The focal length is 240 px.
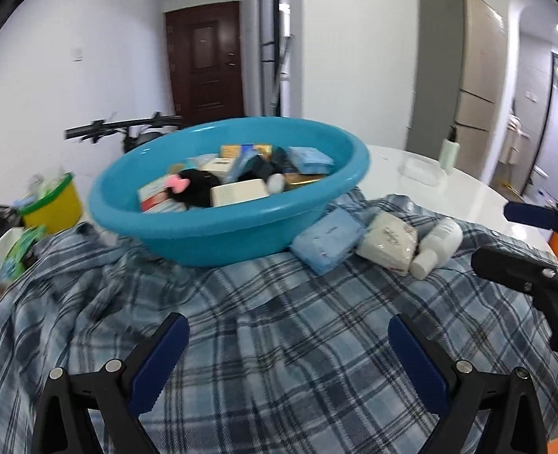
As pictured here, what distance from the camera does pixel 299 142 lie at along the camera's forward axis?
0.38 metres

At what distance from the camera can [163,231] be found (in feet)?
0.48

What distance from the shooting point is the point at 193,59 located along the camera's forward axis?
2979 mm

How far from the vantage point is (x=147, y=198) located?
0.29 metres

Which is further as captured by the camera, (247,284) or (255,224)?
(247,284)

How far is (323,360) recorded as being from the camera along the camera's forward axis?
161mm

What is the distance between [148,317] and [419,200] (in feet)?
1.38

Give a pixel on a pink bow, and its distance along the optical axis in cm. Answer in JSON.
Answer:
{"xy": [179, 182], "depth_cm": 27.0}

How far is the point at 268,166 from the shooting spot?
0.30m

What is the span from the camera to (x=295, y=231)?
8.81 inches

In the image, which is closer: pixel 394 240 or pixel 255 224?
pixel 255 224

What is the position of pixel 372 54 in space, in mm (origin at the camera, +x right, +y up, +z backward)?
(630, 1221, -1267)

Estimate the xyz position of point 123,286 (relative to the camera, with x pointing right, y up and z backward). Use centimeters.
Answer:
(-14.7, -5.3, -18.8)

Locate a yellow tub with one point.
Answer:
(52, 207)

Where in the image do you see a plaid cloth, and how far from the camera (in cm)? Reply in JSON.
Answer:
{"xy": [289, 333], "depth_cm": 19.0}

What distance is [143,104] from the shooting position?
1866mm

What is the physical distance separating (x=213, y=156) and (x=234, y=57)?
3857mm

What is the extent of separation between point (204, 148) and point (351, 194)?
0.27 m

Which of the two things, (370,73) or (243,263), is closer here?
(243,263)

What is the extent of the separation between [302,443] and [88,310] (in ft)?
0.72

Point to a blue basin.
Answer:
(226, 199)
